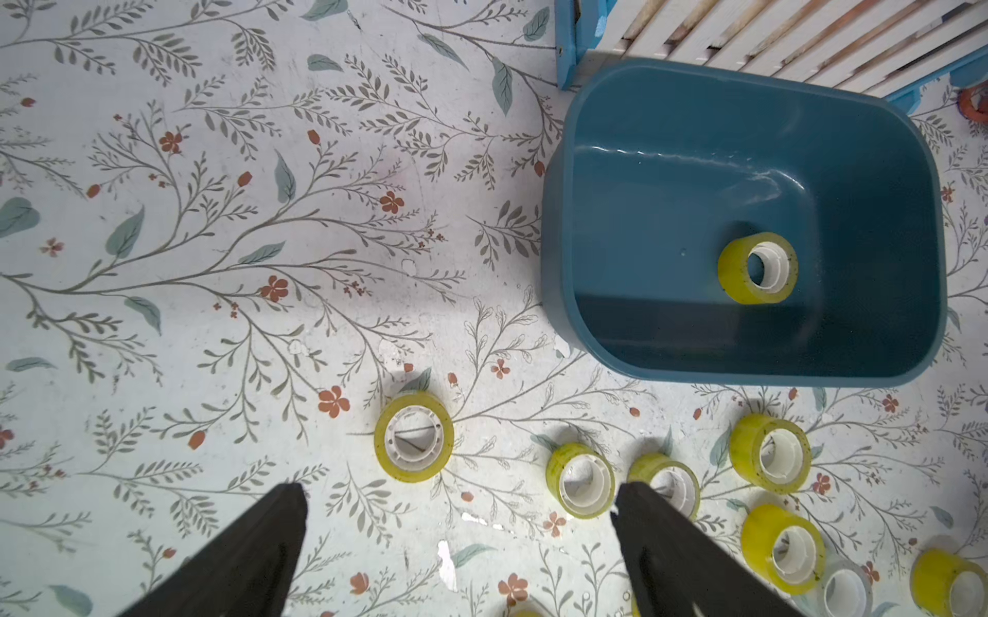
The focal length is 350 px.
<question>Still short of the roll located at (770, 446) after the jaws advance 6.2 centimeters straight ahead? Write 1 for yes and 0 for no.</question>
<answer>1</answer>
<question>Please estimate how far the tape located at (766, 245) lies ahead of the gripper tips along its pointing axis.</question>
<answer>Still 18.1 centimeters.</answer>
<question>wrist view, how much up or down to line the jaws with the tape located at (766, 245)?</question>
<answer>Go 1.1 centimeters up.</answer>
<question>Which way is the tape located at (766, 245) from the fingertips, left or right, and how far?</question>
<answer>Best guess: 21.7 centimeters to the right.</answer>
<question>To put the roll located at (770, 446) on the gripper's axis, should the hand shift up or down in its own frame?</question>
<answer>Move down.</answer>
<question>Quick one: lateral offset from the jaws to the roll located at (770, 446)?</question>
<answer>From here, 22.2 centimeters to the right.</answer>
